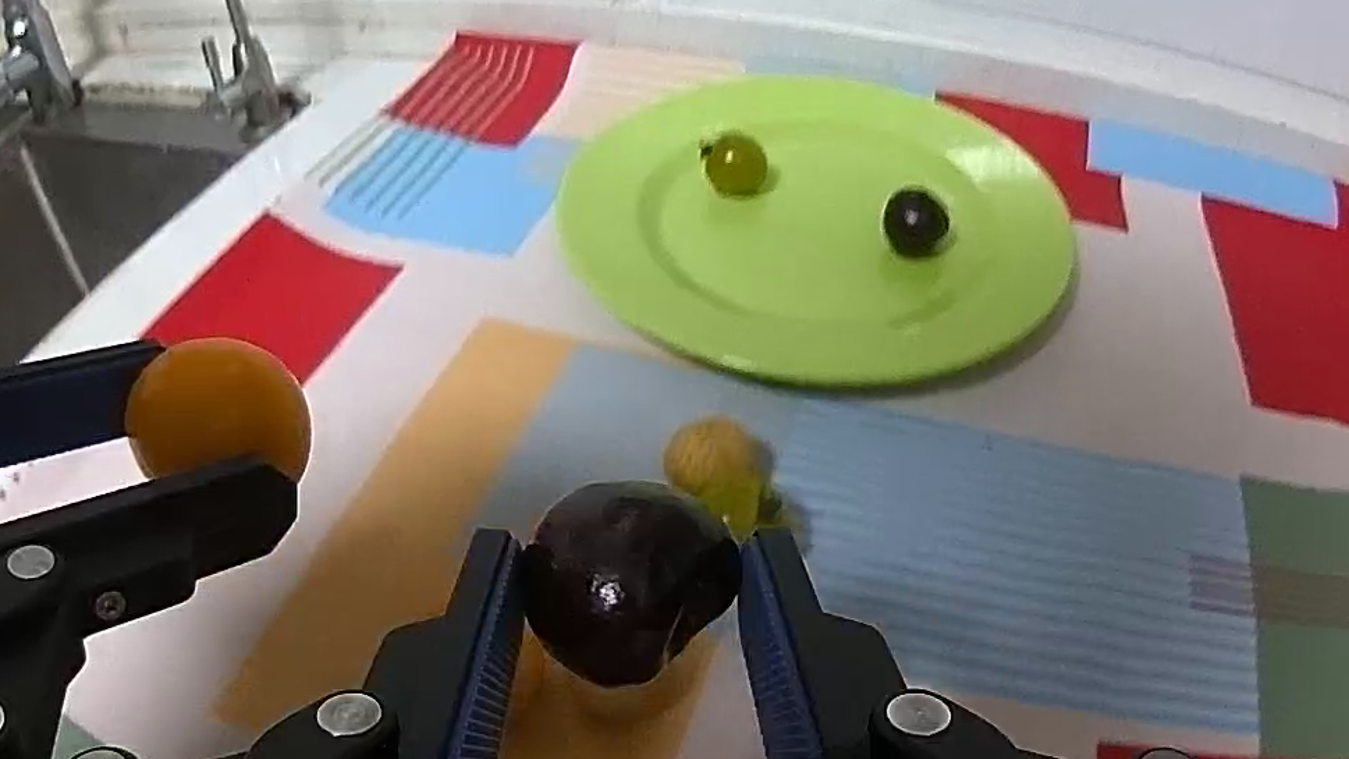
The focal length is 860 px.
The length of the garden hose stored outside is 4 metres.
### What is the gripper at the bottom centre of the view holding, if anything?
It is holding a dark purple, glossy, rounded object that resembles a fruit.

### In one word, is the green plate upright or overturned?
Upright

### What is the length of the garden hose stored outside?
4 metres

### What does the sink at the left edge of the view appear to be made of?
The sink appears to be made of metal.

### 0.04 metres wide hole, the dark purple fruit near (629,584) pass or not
Yes

